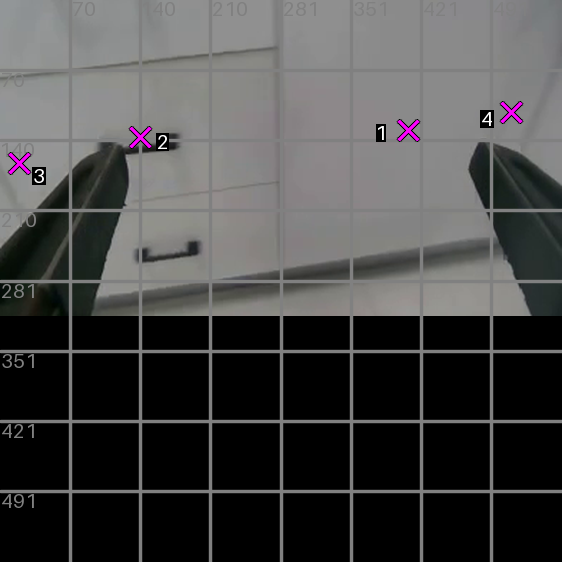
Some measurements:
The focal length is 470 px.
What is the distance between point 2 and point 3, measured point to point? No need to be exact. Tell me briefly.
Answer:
Approximately 6 in.
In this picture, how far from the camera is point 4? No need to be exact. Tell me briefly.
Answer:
I'd estimate 28 in.
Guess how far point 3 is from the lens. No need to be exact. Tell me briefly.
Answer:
Its depth is about 23 in.
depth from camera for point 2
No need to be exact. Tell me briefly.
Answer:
24 in.
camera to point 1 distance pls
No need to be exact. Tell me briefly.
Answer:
Roughly 27 in from the viewpoint.
